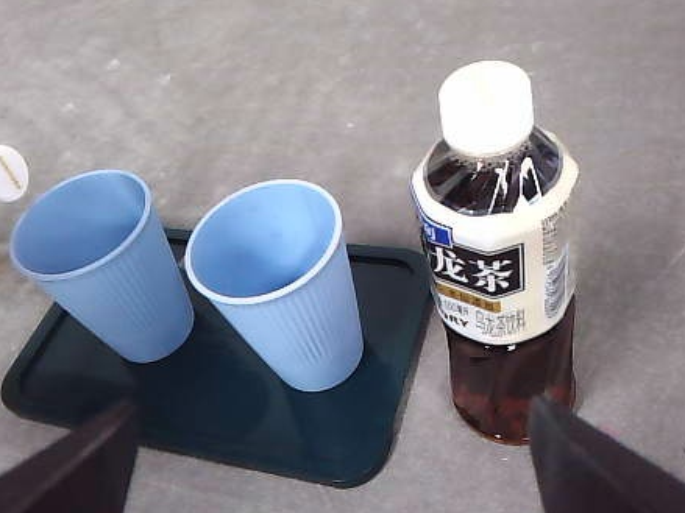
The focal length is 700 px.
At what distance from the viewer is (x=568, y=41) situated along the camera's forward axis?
0.570 metres

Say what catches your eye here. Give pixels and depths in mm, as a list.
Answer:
- dark bottle (495,258): 254 mm
- tray (212,413): 413 mm

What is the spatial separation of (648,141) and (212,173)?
1.051 ft

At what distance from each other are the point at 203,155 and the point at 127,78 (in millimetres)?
162

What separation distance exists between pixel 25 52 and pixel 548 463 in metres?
0.788

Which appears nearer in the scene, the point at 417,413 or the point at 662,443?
the point at 662,443

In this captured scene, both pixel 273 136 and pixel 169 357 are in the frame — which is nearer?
pixel 169 357

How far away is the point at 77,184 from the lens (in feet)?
1.353

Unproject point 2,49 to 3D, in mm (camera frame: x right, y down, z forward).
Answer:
(-375, -229, 773)

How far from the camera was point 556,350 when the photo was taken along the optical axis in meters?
0.313

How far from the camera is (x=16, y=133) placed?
2.162 feet

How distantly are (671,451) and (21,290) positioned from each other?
1.447ft

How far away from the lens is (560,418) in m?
0.111

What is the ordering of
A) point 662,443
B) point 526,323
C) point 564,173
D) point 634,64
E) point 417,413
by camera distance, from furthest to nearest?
1. point 634,64
2. point 417,413
3. point 662,443
4. point 526,323
5. point 564,173

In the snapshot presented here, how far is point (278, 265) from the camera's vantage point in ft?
1.340

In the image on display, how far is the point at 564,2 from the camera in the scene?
1.983 feet

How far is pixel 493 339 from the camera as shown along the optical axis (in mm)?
294

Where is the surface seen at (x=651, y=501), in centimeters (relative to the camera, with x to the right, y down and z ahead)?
(3.7, 3.0, 8.6)
